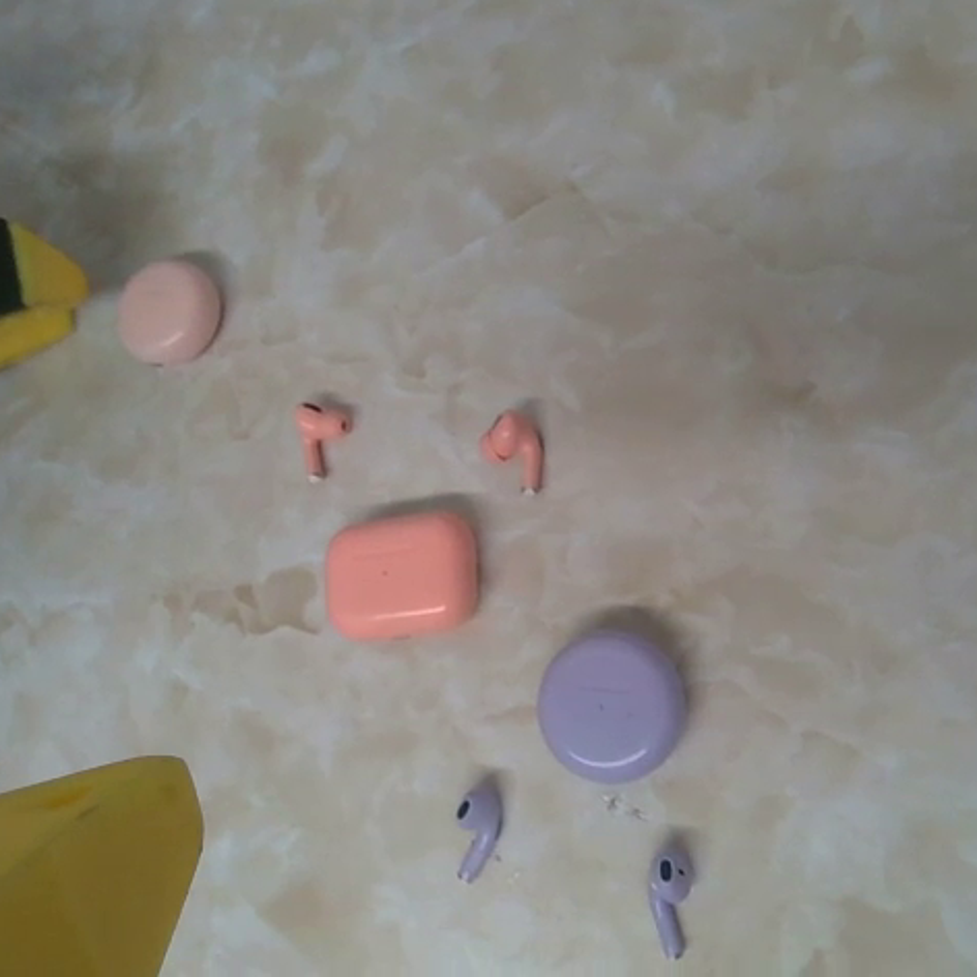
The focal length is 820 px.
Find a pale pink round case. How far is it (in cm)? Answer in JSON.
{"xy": [170, 313], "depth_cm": 35.7}
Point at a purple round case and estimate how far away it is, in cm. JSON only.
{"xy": [613, 700], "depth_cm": 26.0}
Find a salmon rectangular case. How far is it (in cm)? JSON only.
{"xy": [404, 574], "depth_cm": 29.3}
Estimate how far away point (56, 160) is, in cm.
43.2
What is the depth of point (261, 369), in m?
0.36
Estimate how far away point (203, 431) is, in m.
0.36
